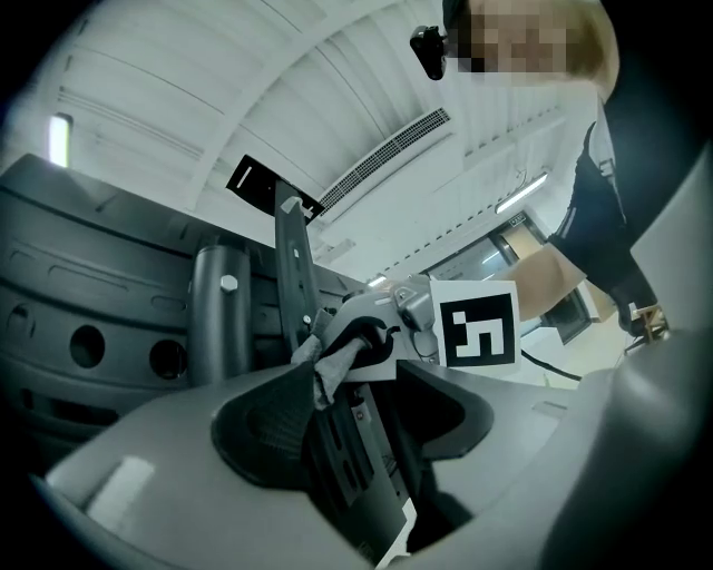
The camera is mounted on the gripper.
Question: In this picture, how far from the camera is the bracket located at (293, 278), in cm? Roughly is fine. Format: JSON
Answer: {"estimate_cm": 23}

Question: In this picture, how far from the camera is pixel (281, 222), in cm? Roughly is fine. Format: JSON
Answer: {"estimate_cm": 27}

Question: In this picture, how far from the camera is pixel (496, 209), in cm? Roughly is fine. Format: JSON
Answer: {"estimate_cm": 197}

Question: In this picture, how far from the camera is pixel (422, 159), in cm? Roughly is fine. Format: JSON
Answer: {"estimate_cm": 120}

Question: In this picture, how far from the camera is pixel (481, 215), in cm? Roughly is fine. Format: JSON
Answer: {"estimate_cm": 279}

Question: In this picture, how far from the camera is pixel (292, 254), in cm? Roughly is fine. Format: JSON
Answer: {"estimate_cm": 26}

